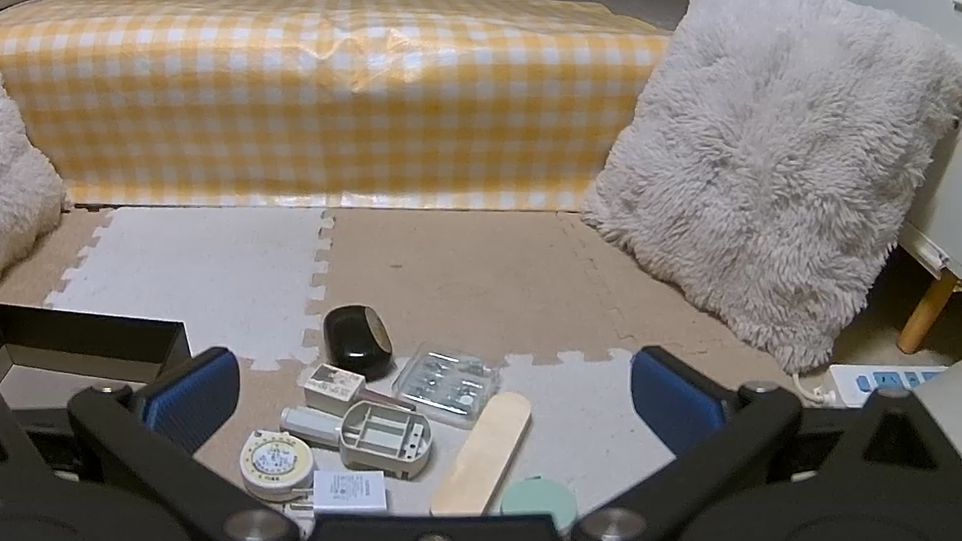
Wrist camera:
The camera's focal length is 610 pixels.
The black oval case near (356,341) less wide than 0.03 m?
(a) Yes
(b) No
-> b
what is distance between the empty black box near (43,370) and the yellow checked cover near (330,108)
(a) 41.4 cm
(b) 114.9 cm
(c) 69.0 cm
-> a
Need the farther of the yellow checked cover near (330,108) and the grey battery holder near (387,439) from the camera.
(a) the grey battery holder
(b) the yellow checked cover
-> b
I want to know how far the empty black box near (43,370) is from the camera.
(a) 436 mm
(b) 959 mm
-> a
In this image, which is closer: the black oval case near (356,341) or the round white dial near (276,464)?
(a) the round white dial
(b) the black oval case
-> a
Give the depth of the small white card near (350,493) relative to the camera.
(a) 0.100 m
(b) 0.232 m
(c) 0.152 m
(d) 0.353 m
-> d
